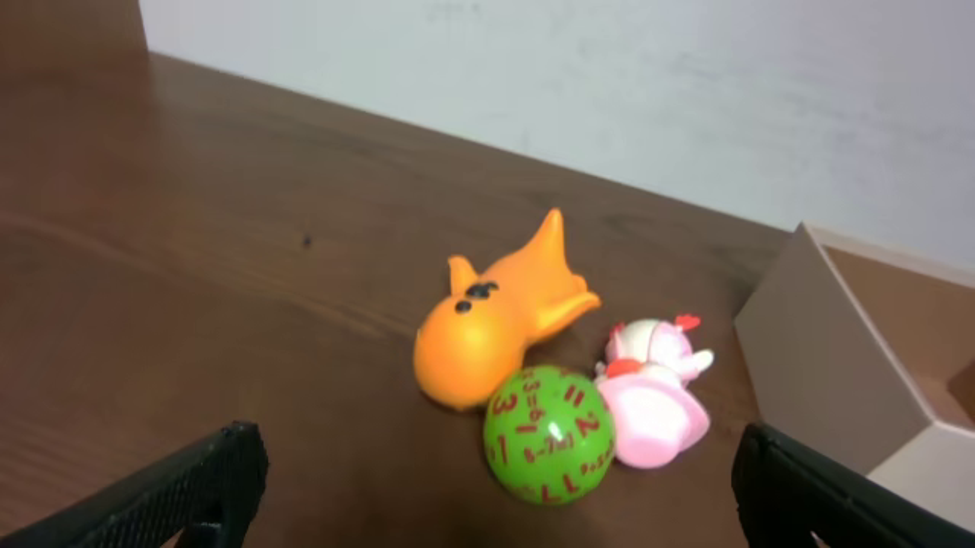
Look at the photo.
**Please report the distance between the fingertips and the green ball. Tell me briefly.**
About 131 mm.

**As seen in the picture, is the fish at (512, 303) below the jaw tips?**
No.

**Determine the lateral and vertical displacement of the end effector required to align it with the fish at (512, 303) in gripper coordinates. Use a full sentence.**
It's 12 mm to the right and 62 mm down in the gripper's frame.

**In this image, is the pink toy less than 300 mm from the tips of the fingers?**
Yes

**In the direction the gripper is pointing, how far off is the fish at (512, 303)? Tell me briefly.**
Close to 167 mm.

